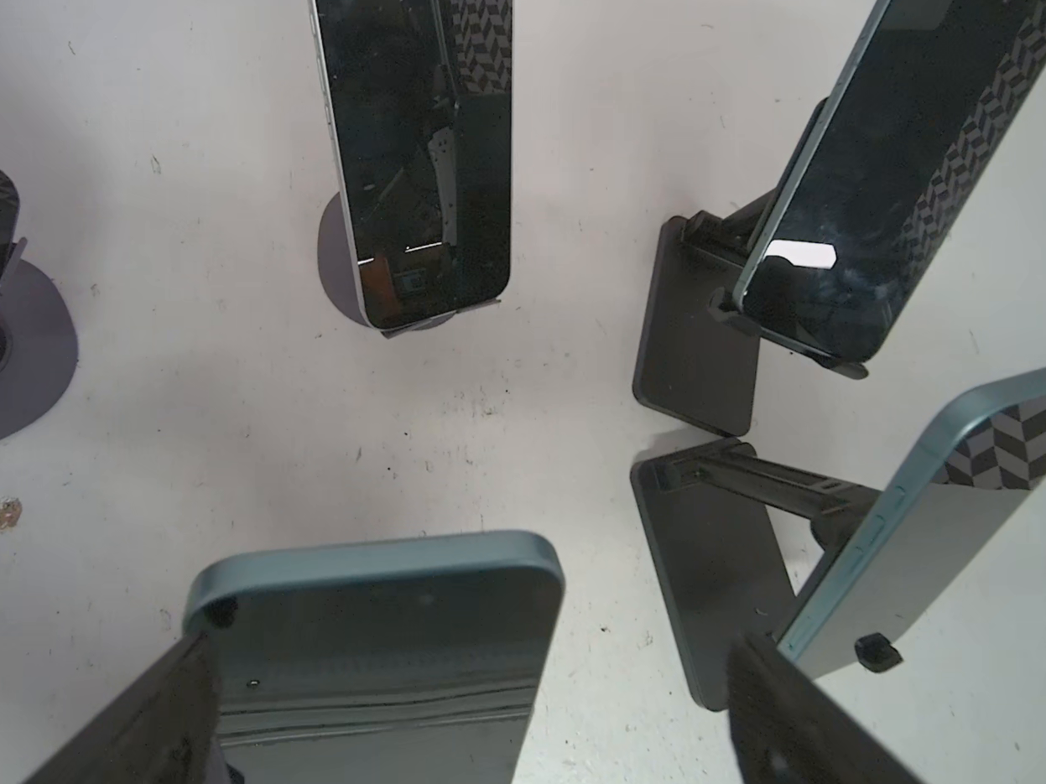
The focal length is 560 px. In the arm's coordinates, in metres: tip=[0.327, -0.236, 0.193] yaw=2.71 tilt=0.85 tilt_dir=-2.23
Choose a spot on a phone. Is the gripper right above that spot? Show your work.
Phone: at (960, 33)
Going straight down, the gripper lands at: (430, 638)
Gap right in the picture ≈ 0.213 m
Gap up in the picture ≈ 0.196 m
Picture right, in the arm's axes = (cos(yaw), sin(yaw)) = (cos(2.71), sin(2.71)) = (-0.908, 0.418)
Picture up, in the arm's axes = (-sin(yaw), cos(yaw)) = (-0.418, -0.908)
Move = gap right × picture right + gap up × picture up = 0.213 × (-0.908, 0.418) + 0.196 × (-0.418, -0.908) = (-0.275, -0.089) m
New position = tip + move = (0.327, -0.236) + (-0.275, -0.089) = (0.052, -0.325) m
Length of the move = √((-0.275)² + (-0.089)²) = 0.289 m
Lined up (within 0.02 m)? 0.289 ≥ 0.02, so no
